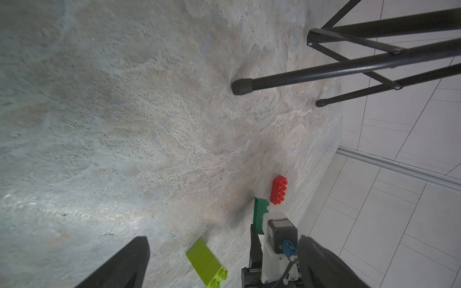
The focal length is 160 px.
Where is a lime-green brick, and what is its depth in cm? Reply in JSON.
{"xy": [207, 265], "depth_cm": 23.1}
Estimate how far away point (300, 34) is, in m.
0.26
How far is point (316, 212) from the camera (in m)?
0.75
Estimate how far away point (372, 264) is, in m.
0.60
